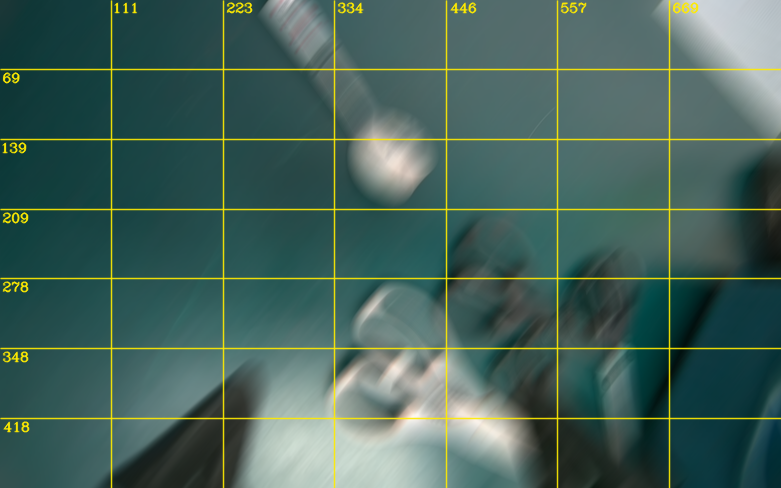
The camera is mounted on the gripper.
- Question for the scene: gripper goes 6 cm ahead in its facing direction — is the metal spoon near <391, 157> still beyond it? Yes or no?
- Yes
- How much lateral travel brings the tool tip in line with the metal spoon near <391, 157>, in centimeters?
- 0.3 cm to the right
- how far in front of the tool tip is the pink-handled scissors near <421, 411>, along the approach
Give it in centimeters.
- About 4.8 cm
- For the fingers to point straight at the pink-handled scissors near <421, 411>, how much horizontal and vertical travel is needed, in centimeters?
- 2.3 cm to the right, 8.6 cm down
